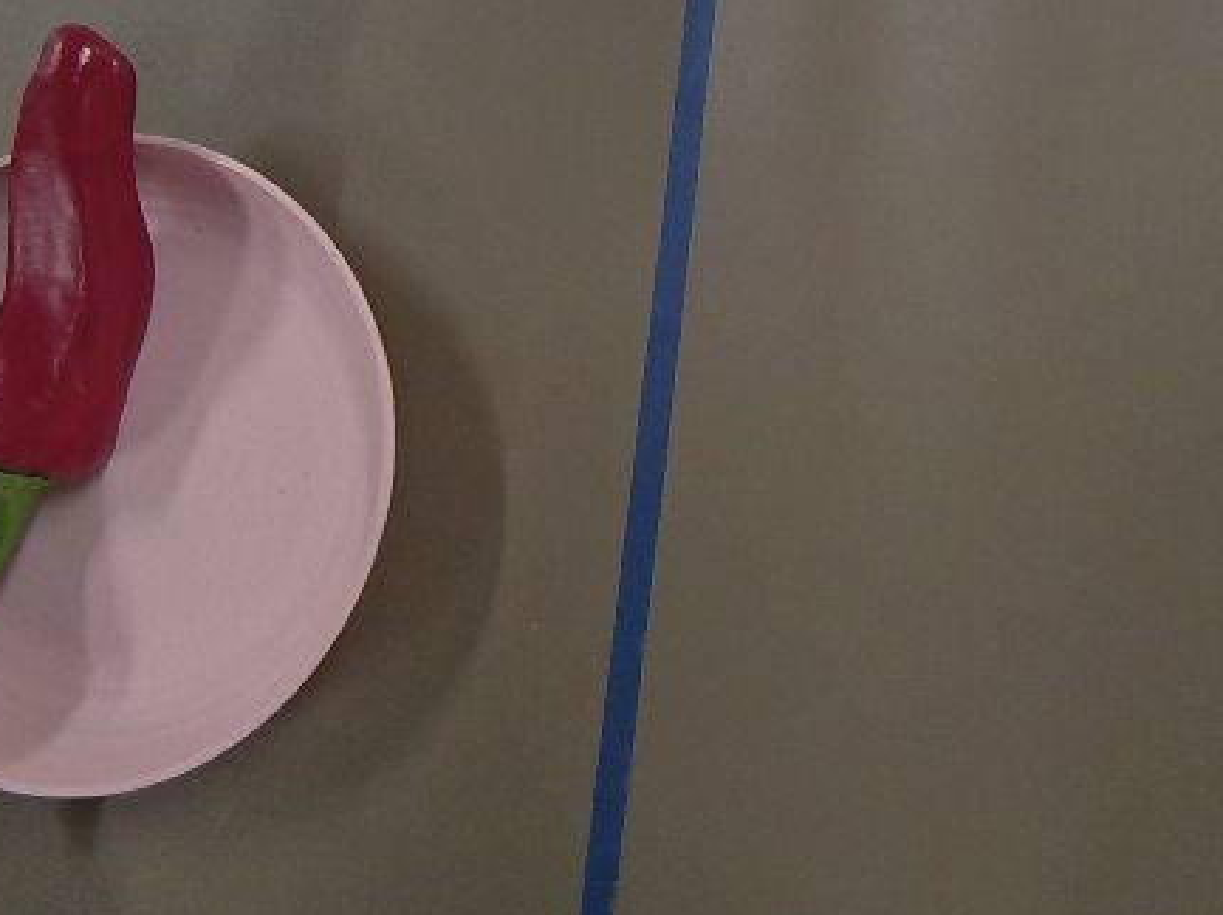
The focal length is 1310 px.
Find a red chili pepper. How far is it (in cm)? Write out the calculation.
Pixel: (46, 410)
Endpoints: (16, 549), (117, 48)
Span in the image = sqrt((117 - 16)^2 + (549 - 48)^2) = 511 px
Physical span: about 16.6 cm
Distance = focal length * physical span / span in the image = 1310 * 16.6 / 511 = 42.6 cm
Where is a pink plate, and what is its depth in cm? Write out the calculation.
Pixel: (179, 591)
Endpoints: (58, 795), (312, 225)
Span in the image = sqrt((312 - 58)^2 + (795 - 225)^2) = 624 px
Physical span: about 18.3 cm
Distance = focal length * physical span / span in the image = 1310 * 18.3 / 624 = 38.4 cm
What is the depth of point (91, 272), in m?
0.392
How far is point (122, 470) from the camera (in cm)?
41.9
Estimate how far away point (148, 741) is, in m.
0.396
